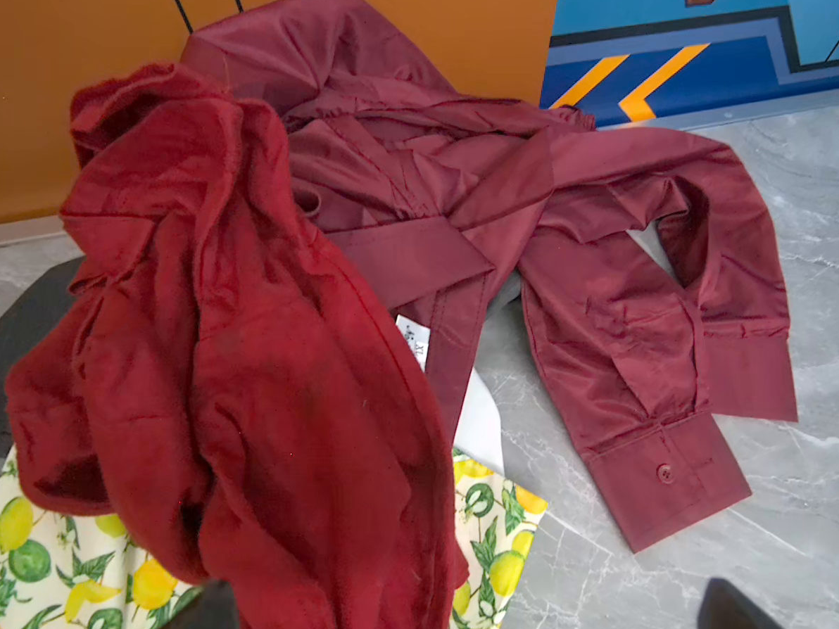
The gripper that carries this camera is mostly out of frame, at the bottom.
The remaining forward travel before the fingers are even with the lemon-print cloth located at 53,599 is 10.2 centimeters.
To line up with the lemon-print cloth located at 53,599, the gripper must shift left.
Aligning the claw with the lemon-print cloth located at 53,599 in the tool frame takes 21.4 centimeters left and 13.4 centimeters down.
